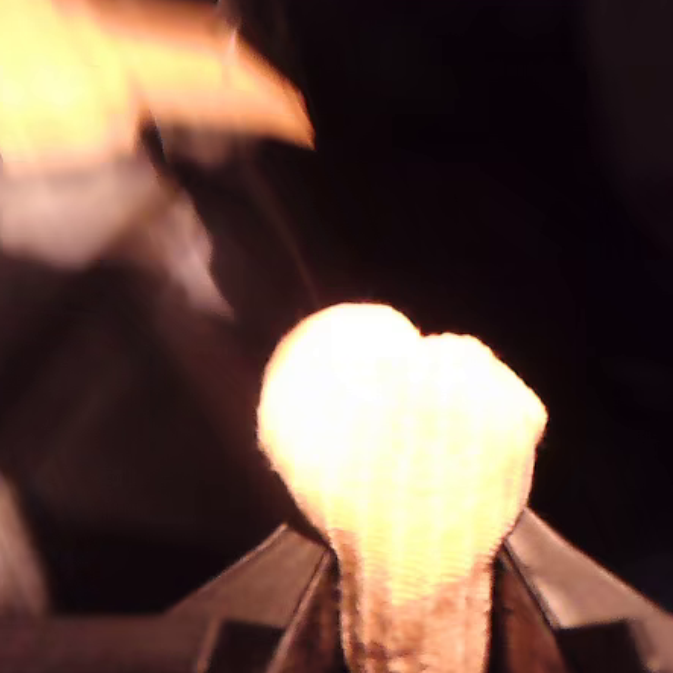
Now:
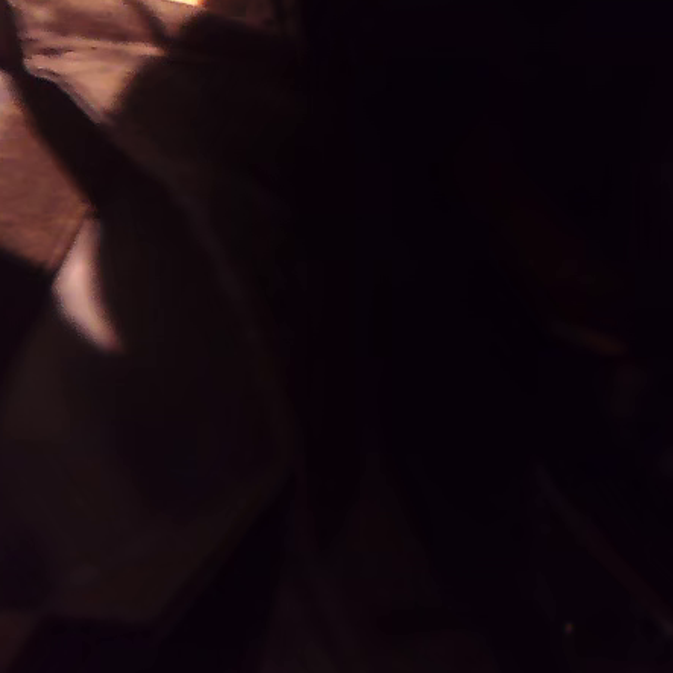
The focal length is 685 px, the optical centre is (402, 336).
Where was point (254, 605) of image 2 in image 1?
on the gripper
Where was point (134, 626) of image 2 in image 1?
on the gripper
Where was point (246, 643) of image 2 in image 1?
on the gripper
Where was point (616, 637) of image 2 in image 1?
on the gripper
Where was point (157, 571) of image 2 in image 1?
on the gripper
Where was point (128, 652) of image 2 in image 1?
on the gripper
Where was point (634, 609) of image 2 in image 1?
on the gripper
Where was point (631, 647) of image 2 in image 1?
on the gripper
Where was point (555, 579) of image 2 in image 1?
on the gripper
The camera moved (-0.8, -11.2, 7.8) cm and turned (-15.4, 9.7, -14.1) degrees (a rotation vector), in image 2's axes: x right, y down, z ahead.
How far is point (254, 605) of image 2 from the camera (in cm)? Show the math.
Match in image 1: it moves with the camera, so can't triangulate
Depth by eye ≈ 10.6 cm
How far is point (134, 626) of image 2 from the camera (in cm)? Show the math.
Match in image 1: it moves with the camera, so can't triangulate
Depth by eye ≈ 7.3 cm
